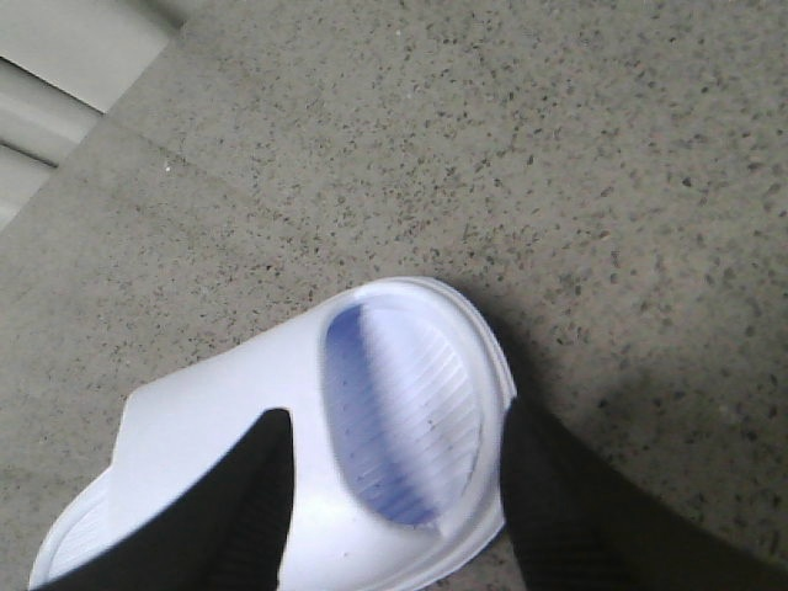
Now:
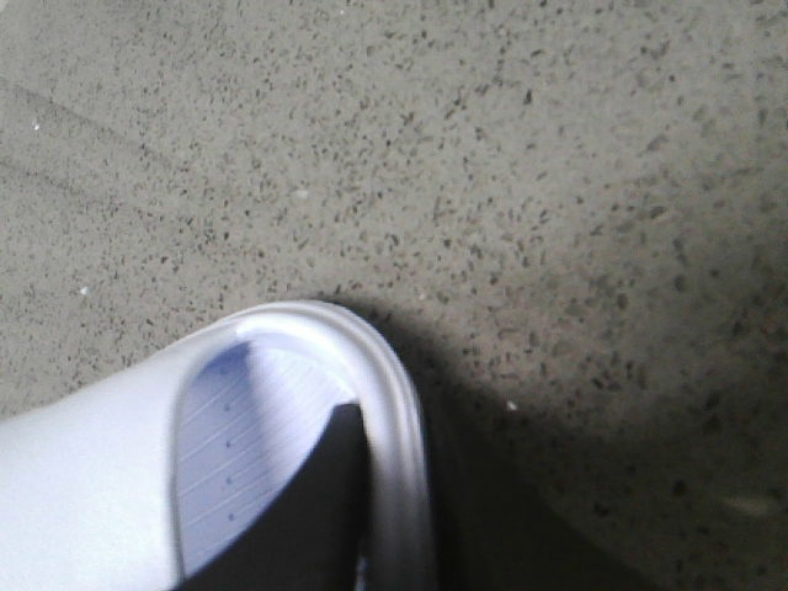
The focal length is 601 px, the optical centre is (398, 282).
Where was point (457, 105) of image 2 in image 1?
[484, 163]
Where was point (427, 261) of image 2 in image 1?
[458, 266]
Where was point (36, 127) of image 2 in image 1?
[167, 169]
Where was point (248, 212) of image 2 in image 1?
[333, 233]
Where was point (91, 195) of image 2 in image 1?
[212, 220]
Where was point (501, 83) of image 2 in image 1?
[514, 149]
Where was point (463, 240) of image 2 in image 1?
[482, 252]
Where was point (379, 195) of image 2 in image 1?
[428, 222]
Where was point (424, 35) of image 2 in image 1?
[465, 115]
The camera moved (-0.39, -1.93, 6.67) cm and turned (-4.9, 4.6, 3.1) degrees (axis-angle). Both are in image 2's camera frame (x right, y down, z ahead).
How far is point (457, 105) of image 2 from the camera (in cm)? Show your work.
Same point in image 1: (484, 163)
Lens distortion: small
With the camera's turn undone = (484, 163) rotated by (4.9, -4.6, -3.1) degrees = (428, 106)
Disparity in x = 428 - 457 = -29 px
Pixels from centre = 428 - 398 = 30 px
Depth = (focal length * move right - pixels from centre * move ahead) / disparity = (601 * (-0.39) - 30 * 6.67) / (-29) = (-234.39 - 200.1) / (-29) = -434.49 / (-29) = 15.0 cm
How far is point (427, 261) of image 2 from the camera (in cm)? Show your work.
Same point in image 1: (458, 266)
Lens distortion: small
With the camera's turn undone = (458, 266) rotated by (4.9, -4.6, -3.1) degrees = (407, 213)
Disparity in y = 213 - 261 = -48 px
Pixels from centre = 213 - 282 = -69 px
Depth = (focal length * move down - pixels from centre * move ahead) / disparity = (601 * (-1.93) - (-69) * 6.67) / (-48) = (-1159.93 - (-460.23)) / (-48) = -699.7 / (-48) = 14.6 cm
